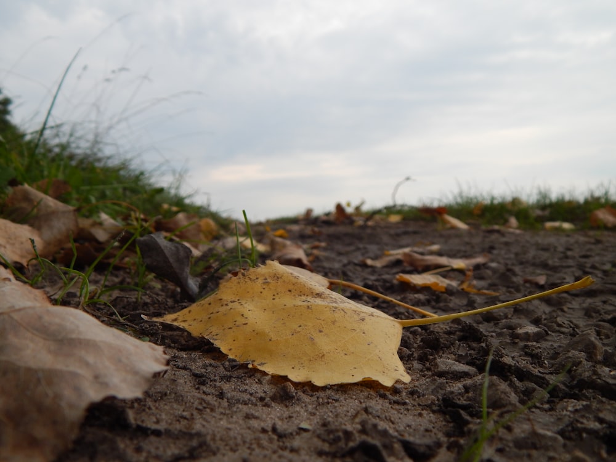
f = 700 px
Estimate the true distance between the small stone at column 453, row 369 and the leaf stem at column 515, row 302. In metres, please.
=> That's roughly 0.025 metres.
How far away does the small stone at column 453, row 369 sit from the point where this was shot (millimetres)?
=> About 165 millimetres from the camera.
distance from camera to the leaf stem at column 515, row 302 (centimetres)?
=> That's 17.6 centimetres.
